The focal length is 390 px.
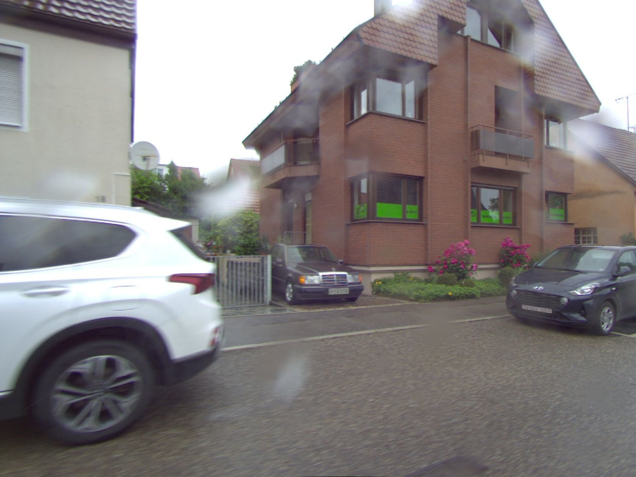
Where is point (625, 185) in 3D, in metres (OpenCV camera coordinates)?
(14.18, -2.38, 17.09)

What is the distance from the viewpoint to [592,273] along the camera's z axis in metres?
6.32

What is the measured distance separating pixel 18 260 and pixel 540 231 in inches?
601

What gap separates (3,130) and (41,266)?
6.61m

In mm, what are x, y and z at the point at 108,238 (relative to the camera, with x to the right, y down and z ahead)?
(-1587, -2, 3100)

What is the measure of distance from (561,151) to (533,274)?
10.7 meters

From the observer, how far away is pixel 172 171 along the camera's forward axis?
77.9 ft

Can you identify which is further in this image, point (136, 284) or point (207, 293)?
point (207, 293)

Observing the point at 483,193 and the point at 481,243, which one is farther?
the point at 483,193

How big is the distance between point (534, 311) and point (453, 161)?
693 cm

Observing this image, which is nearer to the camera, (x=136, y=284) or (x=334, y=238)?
(x=136, y=284)

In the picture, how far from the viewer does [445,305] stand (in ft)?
27.7

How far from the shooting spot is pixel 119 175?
8466 millimetres

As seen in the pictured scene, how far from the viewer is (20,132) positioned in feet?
25.6

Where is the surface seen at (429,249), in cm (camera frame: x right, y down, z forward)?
(349, 32, 1195)

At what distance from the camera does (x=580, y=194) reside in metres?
18.9

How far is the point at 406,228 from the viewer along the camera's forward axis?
11.6 metres

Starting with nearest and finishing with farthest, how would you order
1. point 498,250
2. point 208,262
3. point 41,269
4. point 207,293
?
point 41,269 → point 207,293 → point 208,262 → point 498,250

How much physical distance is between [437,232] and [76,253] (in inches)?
424

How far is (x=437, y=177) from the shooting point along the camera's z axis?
478 inches

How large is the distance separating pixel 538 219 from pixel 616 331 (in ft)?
29.3

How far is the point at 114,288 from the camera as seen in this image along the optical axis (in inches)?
117

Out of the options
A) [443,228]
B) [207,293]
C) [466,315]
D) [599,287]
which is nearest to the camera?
[207,293]
